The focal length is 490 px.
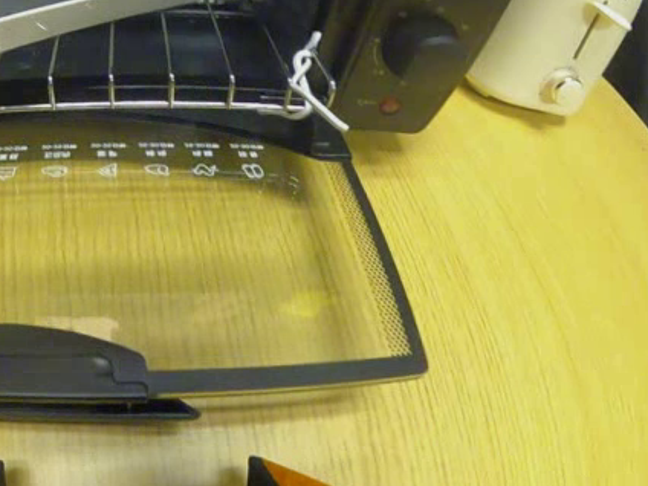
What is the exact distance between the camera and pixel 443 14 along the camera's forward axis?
0.19 m

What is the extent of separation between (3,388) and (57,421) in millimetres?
29

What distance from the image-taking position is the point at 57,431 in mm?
133

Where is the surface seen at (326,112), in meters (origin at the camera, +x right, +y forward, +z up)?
(0.004, 0.196, 0.060)

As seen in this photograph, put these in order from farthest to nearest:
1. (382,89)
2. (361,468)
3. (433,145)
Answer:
(433,145), (382,89), (361,468)

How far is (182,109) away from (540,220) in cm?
22.5

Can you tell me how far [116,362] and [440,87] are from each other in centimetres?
20.3

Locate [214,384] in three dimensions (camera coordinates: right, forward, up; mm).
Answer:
(-31, 139, -48)

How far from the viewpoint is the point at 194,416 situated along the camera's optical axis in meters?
0.15

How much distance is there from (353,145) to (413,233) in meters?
0.07

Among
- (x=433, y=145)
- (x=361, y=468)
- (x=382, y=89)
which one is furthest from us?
(x=433, y=145)

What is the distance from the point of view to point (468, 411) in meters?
0.19

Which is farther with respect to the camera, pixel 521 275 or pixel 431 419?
pixel 521 275

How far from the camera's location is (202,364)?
0.547ft

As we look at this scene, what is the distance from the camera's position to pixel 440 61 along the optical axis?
20.6 cm

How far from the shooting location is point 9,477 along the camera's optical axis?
115 mm

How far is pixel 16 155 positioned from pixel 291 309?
14.9 centimetres

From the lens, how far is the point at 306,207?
230mm

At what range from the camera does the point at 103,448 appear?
135 millimetres

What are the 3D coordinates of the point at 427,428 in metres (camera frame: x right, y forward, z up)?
(0.046, 0.179, -0.080)

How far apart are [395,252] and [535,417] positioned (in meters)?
0.11

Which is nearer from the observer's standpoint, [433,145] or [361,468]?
[361,468]
